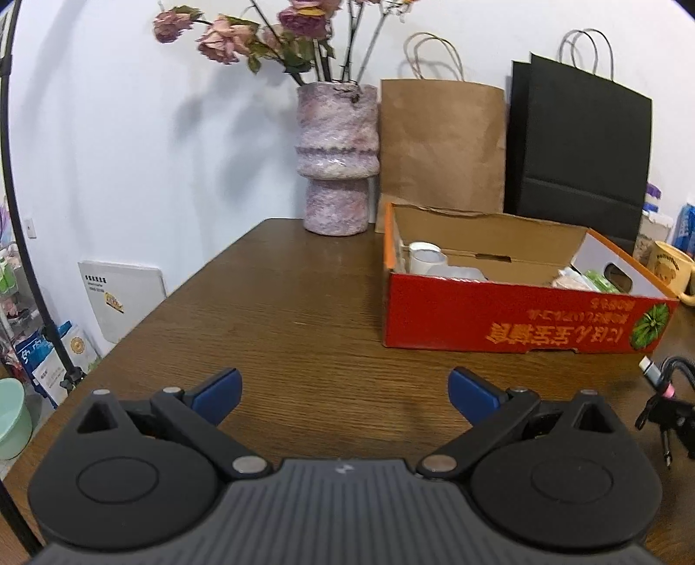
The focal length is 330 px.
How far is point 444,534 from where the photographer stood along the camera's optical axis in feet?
0.129

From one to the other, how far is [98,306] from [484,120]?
1235mm

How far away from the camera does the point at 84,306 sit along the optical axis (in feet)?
3.105

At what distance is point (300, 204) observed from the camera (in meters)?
0.625

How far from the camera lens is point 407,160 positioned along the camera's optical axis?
49.3 cm

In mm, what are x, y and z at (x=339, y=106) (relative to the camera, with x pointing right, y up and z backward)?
(-9, 261, -410)

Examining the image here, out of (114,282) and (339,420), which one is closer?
(339,420)

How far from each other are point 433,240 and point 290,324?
258 millimetres

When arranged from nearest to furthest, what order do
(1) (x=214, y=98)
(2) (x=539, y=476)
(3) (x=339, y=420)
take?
(2) (x=539, y=476) < (3) (x=339, y=420) < (1) (x=214, y=98)

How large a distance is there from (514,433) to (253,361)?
22.1 cm

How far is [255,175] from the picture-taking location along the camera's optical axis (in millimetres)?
614

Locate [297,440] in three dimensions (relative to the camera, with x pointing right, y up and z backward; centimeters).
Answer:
(-3.1, -9.5, -18.9)

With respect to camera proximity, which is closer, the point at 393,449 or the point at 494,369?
the point at 393,449

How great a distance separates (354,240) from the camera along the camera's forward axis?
499mm

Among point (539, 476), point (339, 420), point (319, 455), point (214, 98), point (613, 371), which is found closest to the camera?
point (539, 476)

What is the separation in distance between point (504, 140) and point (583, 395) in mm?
489

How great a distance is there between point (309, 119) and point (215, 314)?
0.310m

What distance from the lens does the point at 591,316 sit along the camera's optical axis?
0.751ft

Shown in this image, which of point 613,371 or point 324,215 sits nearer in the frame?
point 613,371

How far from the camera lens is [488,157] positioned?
0.452 m

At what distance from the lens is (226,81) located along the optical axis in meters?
0.526

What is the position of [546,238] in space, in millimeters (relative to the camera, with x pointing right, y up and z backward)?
(307, 79, -424)

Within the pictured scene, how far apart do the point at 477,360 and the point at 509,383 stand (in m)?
0.036
